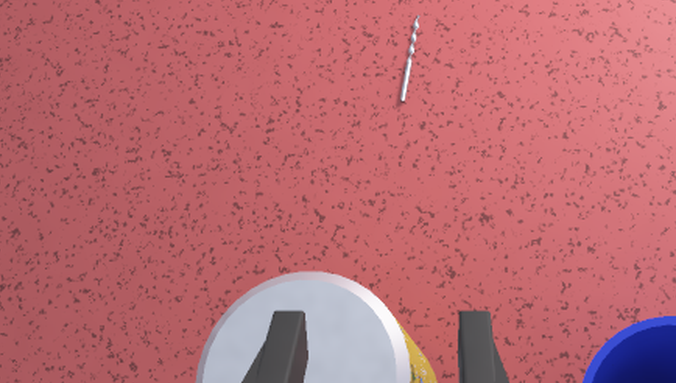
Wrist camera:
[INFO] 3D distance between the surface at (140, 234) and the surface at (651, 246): 254 millimetres.
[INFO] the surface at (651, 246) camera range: 372 millimetres.
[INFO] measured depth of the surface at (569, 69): 411 millimetres.
